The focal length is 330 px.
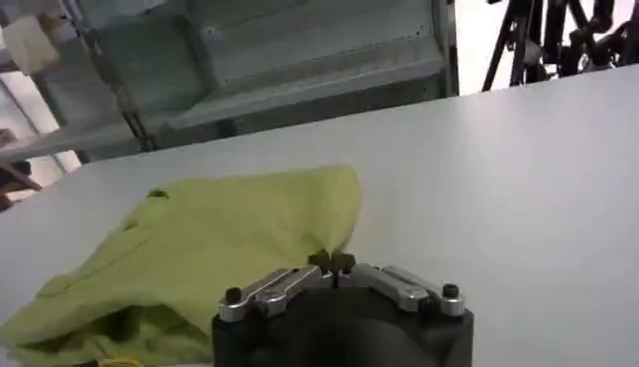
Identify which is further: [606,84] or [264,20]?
[264,20]

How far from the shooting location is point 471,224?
0.767 feet

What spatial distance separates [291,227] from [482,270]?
142 millimetres

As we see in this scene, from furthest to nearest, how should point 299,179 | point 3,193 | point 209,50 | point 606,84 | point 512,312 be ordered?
1. point 3,193
2. point 209,50
3. point 606,84
4. point 299,179
5. point 512,312

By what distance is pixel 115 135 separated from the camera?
1.219m

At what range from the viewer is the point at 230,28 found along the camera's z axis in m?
1.287

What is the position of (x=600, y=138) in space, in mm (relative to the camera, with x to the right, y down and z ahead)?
(236, -44, 279)

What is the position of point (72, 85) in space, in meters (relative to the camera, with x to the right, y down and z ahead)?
(-1.232, -0.513, 1.603)

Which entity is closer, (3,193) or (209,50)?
(209,50)

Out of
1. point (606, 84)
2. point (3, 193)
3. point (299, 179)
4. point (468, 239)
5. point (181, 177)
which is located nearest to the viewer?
point (468, 239)

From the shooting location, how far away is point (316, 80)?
103.5cm

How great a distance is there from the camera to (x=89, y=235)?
390 mm

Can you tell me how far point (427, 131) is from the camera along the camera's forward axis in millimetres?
379

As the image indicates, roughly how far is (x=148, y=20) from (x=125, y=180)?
0.882 m

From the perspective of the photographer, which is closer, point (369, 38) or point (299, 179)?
point (299, 179)

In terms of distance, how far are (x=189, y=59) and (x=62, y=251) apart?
3.681ft

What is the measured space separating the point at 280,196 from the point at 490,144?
208mm

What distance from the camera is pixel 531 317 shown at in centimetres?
16.6

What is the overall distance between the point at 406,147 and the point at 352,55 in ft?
2.995

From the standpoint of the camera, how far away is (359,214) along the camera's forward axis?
0.918ft

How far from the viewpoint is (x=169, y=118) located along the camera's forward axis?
45.53 inches

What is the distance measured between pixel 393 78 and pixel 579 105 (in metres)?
0.609

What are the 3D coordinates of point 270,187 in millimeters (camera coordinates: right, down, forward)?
(-51, -2, 315)
